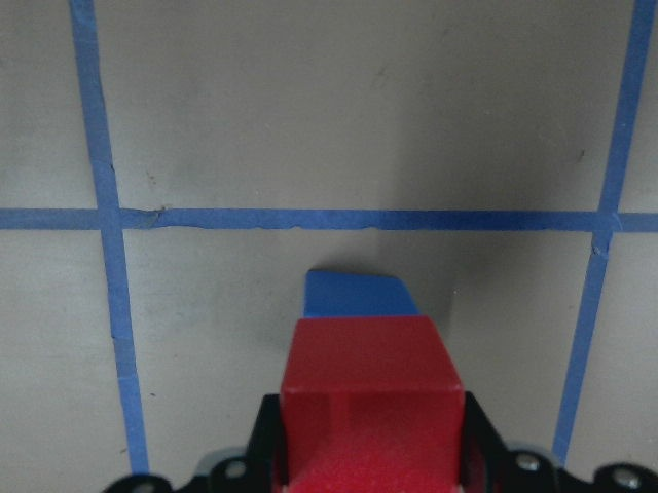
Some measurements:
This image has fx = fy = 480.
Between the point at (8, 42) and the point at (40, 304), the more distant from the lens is the point at (40, 304).
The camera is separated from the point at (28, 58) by 7.8 inches.
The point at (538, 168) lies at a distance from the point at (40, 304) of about 9.8 inches.
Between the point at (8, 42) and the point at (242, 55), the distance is 3.8 inches.
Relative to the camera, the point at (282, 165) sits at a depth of 8.6 inches.
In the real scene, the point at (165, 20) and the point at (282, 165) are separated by 3.0 inches, point to point.
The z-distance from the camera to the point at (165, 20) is 7.8 inches.
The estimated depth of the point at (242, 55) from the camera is 8.0 inches.
